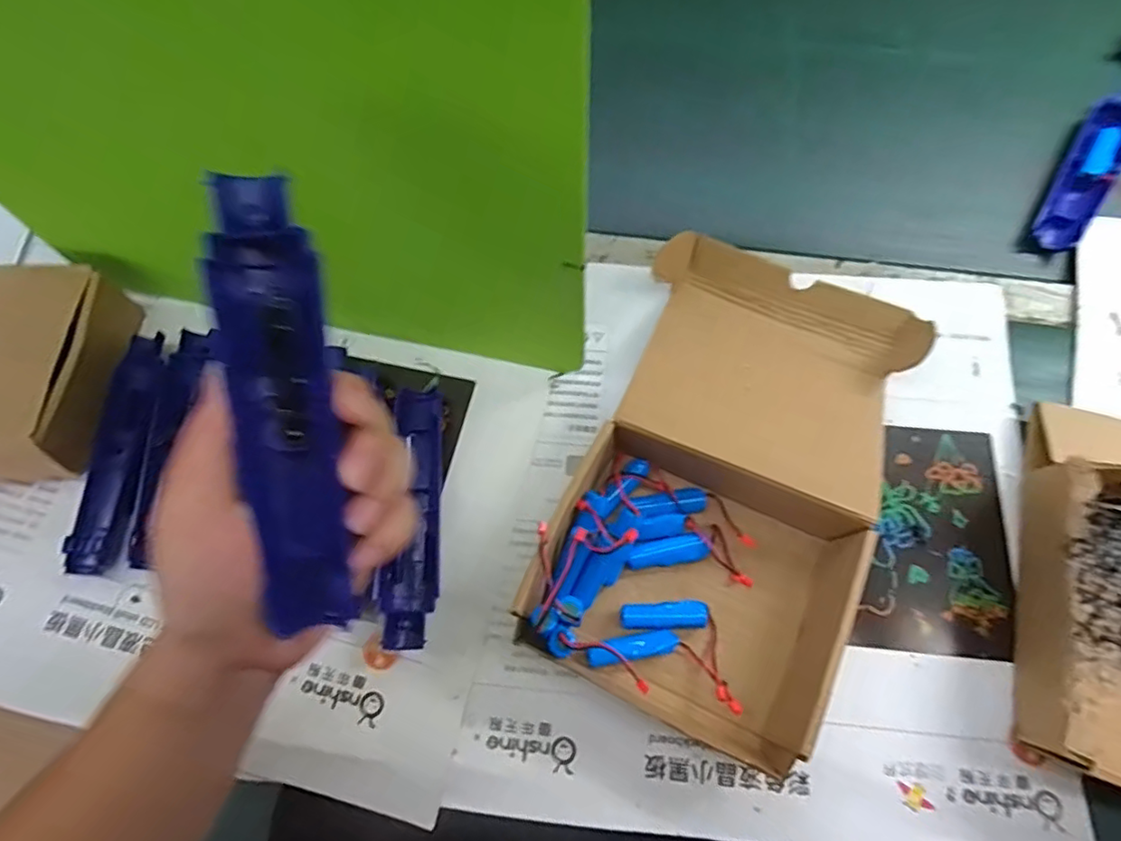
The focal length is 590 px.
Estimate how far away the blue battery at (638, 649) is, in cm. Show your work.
Opposite edges: (585, 656), (679, 638)
Physical size ≈ 5.8 cm
Size in pixels = sqrt((679 - 585)^2 + (656 - 638)^2) = 96 px
Distance from the camera = focal length * physical size / size in pixels = 590 * 5.8 / 96 = 35.6 cm
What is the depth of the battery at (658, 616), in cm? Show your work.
Opposite edges: (619, 617), (709, 614)
Physical size ≈ 5.5 cm
Size in pixels = sqrt((709 - 619)^2 + (617 - 614)^2) = 90 px
Distance from the camera = focal length * physical size / size in pixels = 590 * 5.5 / 90 = 36.1 cm
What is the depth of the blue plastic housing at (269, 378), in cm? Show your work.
Opposite edges: (249, 175), (310, 627)
Physical size ≈ 17.2 cm
Size in pixels = sqrt((310 - 249)^2 + (627 - 175)^2) = 456 px
Distance from the camera = focal length * physical size / size in pixels = 590 * 17.2 / 456 = 22.3 cm
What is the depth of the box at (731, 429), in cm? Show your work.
Opposite edges: (834, 284), (672, 729)
Physical size ≈ 29.7 cm
Size in pixels = sqrt((834 - 672)^2 + (729 - 284)^2) = 474 px
Distance from the camera = focal length * physical size / size in pixels = 590 * 29.7 / 474 = 37.0 cm
